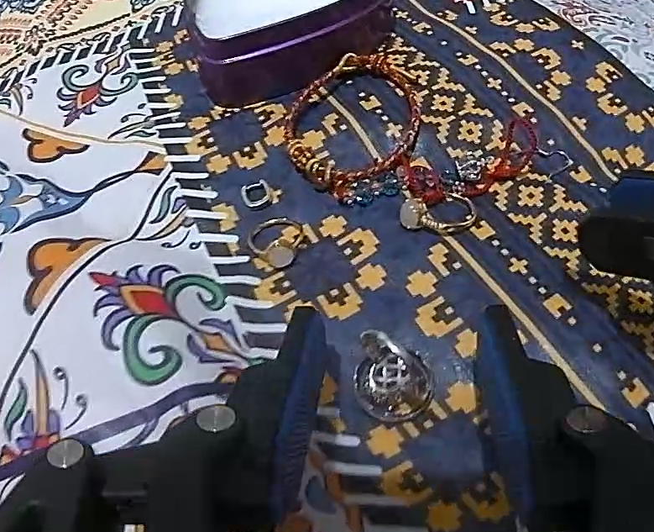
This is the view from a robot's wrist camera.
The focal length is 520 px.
(1) How much distance separates the camera from the spot at (12, 26), in m? Leave out the unit.
Solution: 0.25
(2) How much distance separates the camera from the spot at (455, 367), in m? Leave out the unit.
Solution: 0.14
(3) How much distance separates the camera from the spot at (486, 166), in m? Leave out the unit.
Solution: 0.18
(4) How much distance separates the camera from the spot at (419, 402), in m? Leave out the unit.
Solution: 0.14
(5) How much distance separates the camera from the spot at (343, 511), in m? Leave out the unit.
Solution: 0.11
(6) How much distance separates the camera from the spot at (197, 218), in m? Leave out the unit.
Solution: 0.18
(7) What distance separates the spot at (277, 223) from the camera, in m? Leave out the unit.
Solution: 0.18
